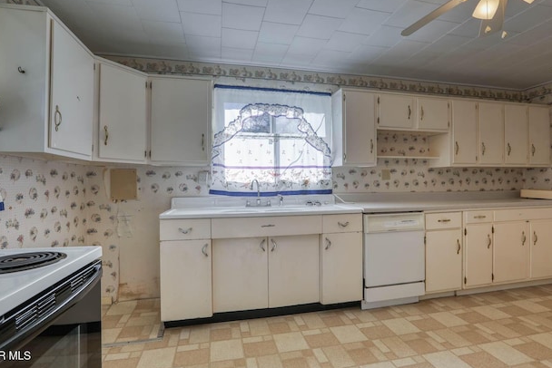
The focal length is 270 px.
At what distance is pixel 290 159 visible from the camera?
2.74 m

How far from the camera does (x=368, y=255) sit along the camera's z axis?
2.38m

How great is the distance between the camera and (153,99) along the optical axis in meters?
2.24

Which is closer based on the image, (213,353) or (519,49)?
(213,353)

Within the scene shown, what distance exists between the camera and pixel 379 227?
7.86 ft

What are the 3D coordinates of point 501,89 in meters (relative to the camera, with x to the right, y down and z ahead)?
(2.93, -1.23, 3.46)

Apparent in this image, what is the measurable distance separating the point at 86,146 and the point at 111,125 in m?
0.29

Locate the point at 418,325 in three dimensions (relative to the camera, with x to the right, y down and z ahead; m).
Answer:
(1.13, 1.12, 2.14)

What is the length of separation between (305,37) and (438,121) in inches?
68.6

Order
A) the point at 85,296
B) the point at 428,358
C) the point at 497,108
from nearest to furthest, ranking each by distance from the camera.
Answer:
the point at 85,296 < the point at 428,358 < the point at 497,108

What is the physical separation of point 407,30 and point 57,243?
111 inches

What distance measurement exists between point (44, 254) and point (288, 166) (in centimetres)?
202

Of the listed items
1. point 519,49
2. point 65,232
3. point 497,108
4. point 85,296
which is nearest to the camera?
point 85,296

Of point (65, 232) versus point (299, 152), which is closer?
point (65, 232)

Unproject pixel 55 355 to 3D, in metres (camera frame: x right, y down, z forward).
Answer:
(-0.71, 0.56, 0.86)

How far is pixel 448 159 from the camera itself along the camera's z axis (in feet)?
9.64

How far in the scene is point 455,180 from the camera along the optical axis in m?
3.27

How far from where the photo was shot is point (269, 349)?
1833 mm

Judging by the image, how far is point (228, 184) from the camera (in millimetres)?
2613

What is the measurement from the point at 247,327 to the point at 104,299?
1387mm

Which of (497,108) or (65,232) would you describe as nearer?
(65,232)

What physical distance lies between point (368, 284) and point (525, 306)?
146 cm

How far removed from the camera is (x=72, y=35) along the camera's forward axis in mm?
1566
